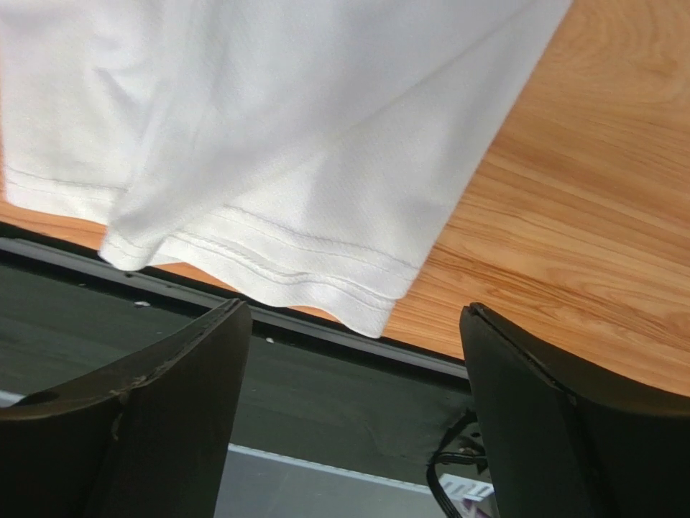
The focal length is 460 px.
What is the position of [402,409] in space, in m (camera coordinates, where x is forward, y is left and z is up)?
(0.298, -0.037, -0.096)

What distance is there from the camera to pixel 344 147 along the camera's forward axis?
186 millimetres

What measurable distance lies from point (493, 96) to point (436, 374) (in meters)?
0.169

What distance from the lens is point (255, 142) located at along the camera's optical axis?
0.186m

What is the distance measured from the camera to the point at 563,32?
155 millimetres

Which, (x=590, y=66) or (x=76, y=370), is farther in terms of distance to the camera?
(x=76, y=370)

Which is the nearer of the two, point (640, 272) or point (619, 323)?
point (640, 272)

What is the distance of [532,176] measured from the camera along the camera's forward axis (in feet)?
0.624

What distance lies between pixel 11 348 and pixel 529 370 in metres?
0.301

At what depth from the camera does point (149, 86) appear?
176mm

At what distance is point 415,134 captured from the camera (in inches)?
7.11

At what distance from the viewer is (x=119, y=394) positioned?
0.253 feet

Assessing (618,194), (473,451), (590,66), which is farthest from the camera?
(473,451)

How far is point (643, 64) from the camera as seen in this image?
0.160 m

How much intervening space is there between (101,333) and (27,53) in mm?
155

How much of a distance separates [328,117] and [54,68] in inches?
3.99

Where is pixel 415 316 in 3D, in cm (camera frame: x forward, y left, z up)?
(24.7, -3.7, -3.1)

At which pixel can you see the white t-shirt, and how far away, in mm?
(257, 141), 186 mm
